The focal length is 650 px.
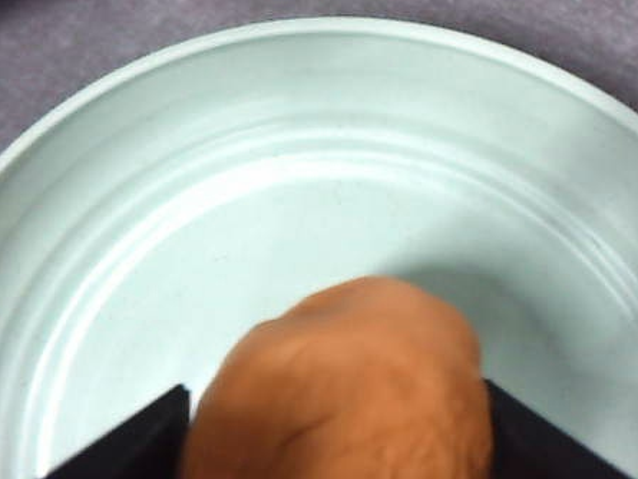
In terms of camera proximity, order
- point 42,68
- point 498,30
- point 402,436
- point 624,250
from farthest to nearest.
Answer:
point 42,68
point 498,30
point 624,250
point 402,436

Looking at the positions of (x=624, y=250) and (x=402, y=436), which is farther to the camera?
(x=624, y=250)

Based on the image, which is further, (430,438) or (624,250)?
(624,250)

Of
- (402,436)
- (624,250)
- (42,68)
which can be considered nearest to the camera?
(402,436)

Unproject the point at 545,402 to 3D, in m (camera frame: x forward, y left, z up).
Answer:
(0.138, -0.049, -0.035)

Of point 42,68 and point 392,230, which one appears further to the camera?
point 42,68

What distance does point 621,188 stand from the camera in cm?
12.7

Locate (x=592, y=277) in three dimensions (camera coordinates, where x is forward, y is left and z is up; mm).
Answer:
(136, -58, -8)

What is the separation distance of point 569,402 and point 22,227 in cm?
12.8

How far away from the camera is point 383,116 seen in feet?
0.472

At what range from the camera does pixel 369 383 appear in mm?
91

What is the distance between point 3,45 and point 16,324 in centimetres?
8.0

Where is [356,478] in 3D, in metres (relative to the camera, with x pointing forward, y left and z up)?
(0.085, -0.005, -0.031)

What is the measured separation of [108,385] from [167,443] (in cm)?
5.7

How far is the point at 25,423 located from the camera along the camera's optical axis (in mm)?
158

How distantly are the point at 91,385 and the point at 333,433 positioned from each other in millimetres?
91

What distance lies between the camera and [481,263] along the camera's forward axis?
0.144 m

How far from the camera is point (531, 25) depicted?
15.3 cm

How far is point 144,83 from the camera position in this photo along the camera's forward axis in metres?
0.144

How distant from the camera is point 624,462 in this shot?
13.3cm

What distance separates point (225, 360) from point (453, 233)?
0.065 metres

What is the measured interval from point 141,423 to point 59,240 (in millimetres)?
66

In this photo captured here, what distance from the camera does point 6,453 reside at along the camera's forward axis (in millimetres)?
157
